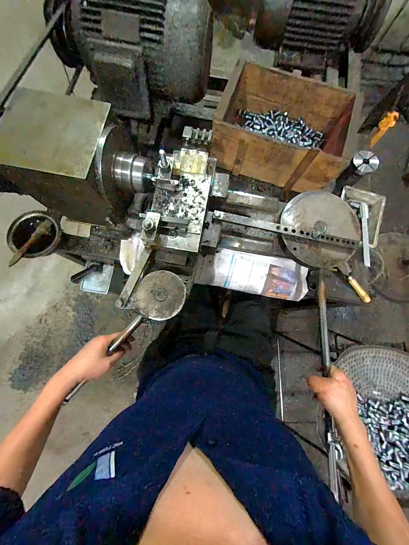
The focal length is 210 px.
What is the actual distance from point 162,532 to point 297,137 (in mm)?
868

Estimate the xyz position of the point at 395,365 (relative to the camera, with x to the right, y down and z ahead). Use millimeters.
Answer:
(570, 279, 630)

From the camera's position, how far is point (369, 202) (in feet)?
2.138

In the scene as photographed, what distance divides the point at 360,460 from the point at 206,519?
33.5 centimetres

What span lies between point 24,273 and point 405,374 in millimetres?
1860

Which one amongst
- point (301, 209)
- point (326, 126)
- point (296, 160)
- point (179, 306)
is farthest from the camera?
point (326, 126)

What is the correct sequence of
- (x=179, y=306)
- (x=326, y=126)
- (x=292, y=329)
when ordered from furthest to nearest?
(x=292, y=329) → (x=326, y=126) → (x=179, y=306)

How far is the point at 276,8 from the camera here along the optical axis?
601mm

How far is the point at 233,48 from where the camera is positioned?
84.0 centimetres

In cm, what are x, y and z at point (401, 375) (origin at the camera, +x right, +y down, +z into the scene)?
(58.2, 30.4, 62.5)

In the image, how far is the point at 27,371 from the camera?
4.063 feet

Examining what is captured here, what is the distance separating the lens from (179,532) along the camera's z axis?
14.5cm

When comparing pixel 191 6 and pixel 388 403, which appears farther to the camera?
pixel 388 403

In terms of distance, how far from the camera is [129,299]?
1.403 feet

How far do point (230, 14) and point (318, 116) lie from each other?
0.628m

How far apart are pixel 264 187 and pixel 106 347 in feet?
2.048

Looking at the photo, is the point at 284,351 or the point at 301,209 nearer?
the point at 301,209

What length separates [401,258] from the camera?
55.49 inches

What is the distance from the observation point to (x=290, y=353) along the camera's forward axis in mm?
1255

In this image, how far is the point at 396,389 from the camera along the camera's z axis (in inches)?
24.40

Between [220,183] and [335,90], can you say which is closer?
[220,183]

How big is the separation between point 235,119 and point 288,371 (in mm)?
1293

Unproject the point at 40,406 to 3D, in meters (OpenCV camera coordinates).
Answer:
(-0.267, 0.218, 0.344)
